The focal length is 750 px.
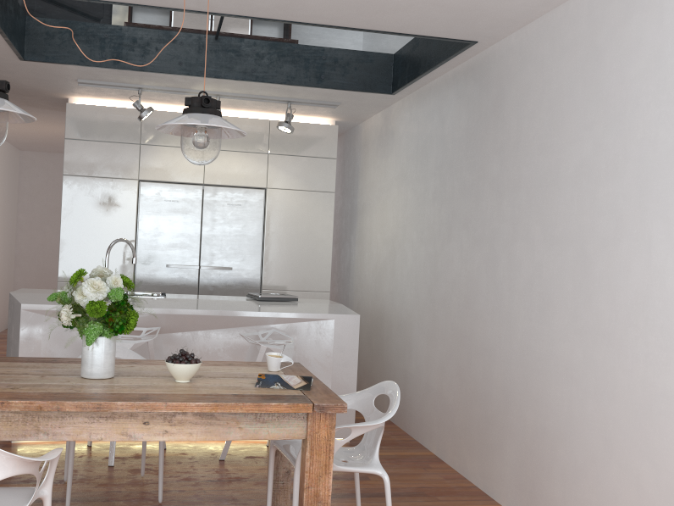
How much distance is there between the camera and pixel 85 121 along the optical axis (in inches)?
251

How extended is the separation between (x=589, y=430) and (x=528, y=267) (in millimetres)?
901

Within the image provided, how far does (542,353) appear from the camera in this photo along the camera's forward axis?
143 inches

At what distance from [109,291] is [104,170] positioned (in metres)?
3.80

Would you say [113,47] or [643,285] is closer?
[643,285]

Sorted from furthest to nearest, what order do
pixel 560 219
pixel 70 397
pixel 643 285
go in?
pixel 560 219 > pixel 643 285 > pixel 70 397

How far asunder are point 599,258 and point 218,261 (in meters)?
4.07

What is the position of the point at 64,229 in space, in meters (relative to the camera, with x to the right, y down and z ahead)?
(-2.33, -0.20, 6.35)

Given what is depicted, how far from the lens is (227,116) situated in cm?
666

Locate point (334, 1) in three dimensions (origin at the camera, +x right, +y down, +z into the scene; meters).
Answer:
(-0.02, -1.23, 3.68)

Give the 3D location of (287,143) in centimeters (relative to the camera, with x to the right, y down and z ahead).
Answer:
(-45, -99, 679)

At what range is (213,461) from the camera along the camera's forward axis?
444 cm

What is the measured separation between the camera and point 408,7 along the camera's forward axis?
373 cm

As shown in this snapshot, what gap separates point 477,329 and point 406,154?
6.10 ft

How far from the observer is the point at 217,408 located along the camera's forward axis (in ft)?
8.53

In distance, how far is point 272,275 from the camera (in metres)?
6.77

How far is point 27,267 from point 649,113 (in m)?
9.53

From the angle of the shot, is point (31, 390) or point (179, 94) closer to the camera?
point (31, 390)

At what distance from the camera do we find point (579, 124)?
3.41 m

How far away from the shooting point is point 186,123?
2.87 metres

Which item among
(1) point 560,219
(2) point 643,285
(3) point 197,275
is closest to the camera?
(2) point 643,285

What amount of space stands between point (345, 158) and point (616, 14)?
4.58 m

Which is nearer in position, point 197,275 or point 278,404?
point 278,404
